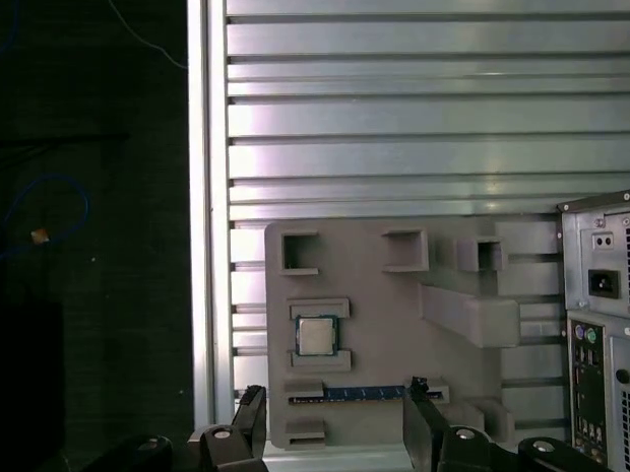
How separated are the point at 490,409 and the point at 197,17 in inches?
18.03

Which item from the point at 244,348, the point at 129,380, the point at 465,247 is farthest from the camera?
the point at 129,380

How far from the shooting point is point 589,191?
39.5 cm

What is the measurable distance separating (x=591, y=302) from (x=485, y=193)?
0.450ft

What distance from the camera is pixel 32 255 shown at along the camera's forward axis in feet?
3.974

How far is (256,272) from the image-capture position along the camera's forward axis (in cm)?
38.1

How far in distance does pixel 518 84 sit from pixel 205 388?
0.421 metres

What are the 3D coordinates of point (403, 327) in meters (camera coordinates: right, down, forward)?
(0.083, 0.086, 0.375)

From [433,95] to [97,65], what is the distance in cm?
123.6

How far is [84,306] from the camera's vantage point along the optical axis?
1.207 meters

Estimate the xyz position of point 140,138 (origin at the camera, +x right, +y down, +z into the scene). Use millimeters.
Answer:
(-538, -301, 1237)

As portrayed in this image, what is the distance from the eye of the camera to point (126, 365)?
3.939 ft

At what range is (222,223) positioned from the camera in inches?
15.05

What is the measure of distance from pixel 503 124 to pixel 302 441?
0.352 meters

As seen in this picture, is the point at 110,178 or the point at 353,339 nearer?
the point at 353,339

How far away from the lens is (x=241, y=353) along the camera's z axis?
379 mm

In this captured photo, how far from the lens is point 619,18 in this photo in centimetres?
40.2

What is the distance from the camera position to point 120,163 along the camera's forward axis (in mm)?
1232

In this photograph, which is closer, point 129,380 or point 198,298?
point 198,298

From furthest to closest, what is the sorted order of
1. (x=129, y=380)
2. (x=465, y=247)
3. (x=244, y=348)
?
(x=129, y=380) > (x=244, y=348) > (x=465, y=247)

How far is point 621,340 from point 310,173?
11.54 inches

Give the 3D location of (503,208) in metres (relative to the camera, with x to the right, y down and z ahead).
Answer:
(0.183, -0.027, 0.391)
